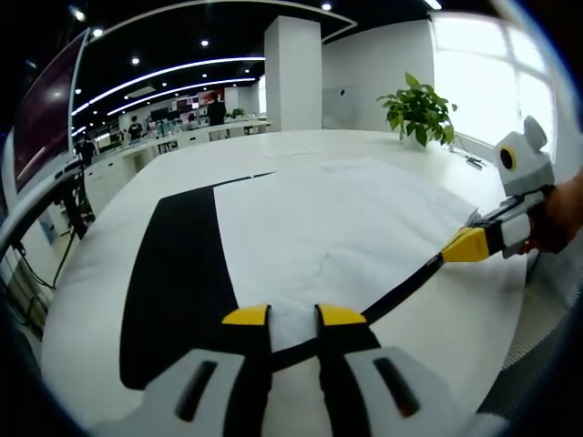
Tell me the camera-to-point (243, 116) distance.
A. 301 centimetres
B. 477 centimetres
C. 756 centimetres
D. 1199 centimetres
B

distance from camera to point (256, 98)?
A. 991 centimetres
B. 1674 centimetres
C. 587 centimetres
C

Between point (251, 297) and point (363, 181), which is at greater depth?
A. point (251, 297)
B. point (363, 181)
B

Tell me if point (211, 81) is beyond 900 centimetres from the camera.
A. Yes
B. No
B

